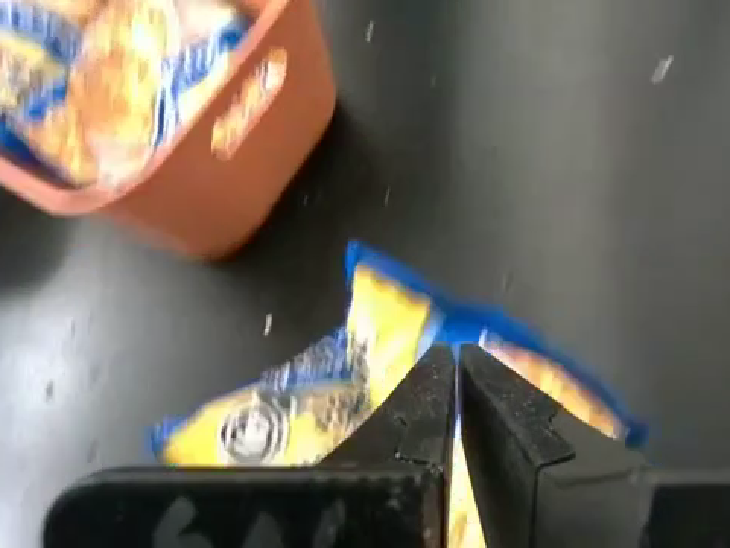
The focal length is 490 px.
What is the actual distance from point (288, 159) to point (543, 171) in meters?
0.12

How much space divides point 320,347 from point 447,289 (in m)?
0.06

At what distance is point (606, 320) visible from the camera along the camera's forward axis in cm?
18.6

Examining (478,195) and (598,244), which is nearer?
(598,244)

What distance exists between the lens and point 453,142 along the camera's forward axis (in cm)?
23.8

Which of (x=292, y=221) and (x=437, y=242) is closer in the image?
(x=437, y=242)

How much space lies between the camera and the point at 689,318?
0.580 feet

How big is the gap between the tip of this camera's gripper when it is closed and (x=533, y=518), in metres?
0.05

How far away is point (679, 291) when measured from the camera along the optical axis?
0.18m

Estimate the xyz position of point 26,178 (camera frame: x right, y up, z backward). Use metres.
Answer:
(-0.125, 0.035, -0.193)

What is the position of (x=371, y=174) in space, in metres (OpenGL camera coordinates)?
(0.004, 0.049, -0.245)

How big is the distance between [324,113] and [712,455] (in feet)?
0.73

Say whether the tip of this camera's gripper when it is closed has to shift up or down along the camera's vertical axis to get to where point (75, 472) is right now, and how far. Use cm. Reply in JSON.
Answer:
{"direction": "down", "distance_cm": 6.9}

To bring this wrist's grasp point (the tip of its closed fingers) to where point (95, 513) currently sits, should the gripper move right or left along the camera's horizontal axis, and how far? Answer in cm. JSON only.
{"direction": "left", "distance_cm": 4.0}

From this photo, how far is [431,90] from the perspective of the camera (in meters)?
0.26

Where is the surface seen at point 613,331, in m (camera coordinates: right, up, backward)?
(0.097, -0.022, -0.184)

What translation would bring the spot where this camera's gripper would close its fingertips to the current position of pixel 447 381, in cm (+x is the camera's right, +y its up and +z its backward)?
(-0.6, 0.2, 2.5)

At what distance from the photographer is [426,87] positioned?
25.7 cm

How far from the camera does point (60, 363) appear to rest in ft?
0.84

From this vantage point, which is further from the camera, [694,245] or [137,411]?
[137,411]

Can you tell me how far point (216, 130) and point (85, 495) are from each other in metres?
0.17

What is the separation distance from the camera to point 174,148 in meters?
0.18

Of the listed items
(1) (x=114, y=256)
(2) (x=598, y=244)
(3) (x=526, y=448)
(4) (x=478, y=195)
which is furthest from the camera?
(1) (x=114, y=256)

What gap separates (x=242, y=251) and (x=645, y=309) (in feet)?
0.61

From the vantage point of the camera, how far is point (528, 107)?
234 mm

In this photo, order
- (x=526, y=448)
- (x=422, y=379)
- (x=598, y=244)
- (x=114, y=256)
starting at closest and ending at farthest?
(x=526, y=448)
(x=422, y=379)
(x=598, y=244)
(x=114, y=256)

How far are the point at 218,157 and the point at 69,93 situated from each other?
4.13 inches
